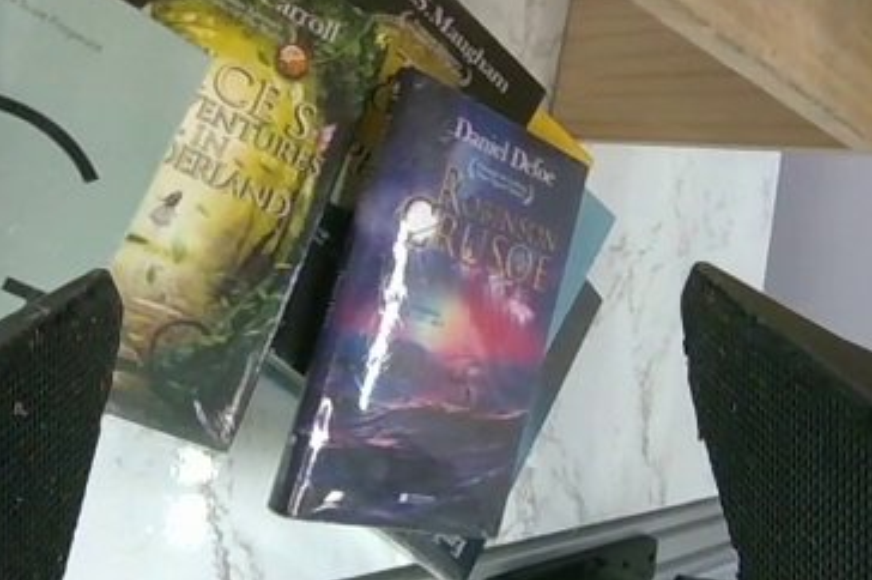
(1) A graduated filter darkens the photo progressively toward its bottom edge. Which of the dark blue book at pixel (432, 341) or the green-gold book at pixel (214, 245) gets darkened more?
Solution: the dark blue book
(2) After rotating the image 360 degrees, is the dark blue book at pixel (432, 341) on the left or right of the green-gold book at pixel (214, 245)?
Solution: right
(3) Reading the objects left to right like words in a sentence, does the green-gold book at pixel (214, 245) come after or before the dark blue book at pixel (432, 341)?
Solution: before
